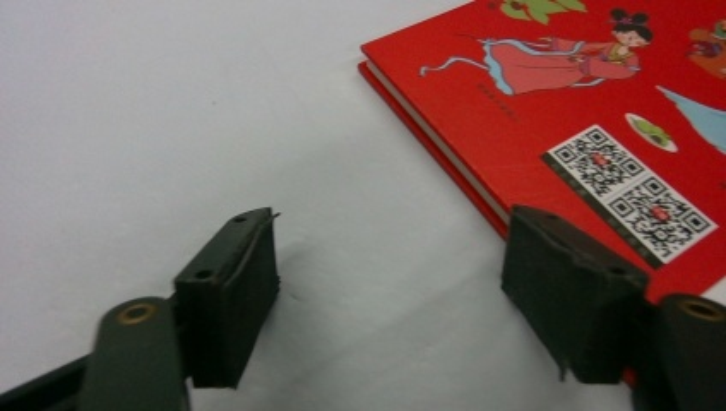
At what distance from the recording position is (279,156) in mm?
129

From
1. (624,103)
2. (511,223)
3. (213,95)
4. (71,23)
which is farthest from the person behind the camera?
(71,23)

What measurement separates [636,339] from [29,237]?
15.9 cm

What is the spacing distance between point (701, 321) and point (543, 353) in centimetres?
4.7

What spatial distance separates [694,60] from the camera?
0.411 feet

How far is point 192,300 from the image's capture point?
2.49 inches

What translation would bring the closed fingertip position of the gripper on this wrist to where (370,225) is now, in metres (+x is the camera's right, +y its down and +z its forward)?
(-0.007, -0.001, 0.002)

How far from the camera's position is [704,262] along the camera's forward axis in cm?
8.6

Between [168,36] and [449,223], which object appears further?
[168,36]

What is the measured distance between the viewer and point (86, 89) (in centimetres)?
14.5

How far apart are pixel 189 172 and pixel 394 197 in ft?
0.230

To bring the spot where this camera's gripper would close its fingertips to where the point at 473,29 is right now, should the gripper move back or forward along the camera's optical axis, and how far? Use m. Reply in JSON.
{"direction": "forward", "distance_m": 0.023}

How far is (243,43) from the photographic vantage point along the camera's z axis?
158mm

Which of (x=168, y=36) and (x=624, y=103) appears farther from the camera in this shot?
(x=168, y=36)

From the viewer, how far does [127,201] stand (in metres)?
0.121

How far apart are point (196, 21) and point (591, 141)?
0.165m

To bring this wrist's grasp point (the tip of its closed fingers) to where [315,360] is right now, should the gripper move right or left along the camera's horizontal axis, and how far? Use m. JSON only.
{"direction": "left", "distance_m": 0.022}

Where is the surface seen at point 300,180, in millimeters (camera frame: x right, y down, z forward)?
(-21, -8, 124)

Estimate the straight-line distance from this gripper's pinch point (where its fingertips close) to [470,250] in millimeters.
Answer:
23

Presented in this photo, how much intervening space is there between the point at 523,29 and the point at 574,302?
0.359 ft

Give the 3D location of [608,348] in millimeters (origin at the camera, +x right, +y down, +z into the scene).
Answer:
(43, 25, 65)

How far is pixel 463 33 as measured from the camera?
135 mm

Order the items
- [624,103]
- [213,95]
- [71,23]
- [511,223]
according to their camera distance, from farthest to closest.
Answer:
[71,23]
[213,95]
[624,103]
[511,223]

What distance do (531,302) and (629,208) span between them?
0.037 metres

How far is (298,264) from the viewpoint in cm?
11.0

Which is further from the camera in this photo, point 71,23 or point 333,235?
point 71,23

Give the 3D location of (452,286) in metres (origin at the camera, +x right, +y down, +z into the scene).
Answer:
(0.026, 0.023, 0.106)
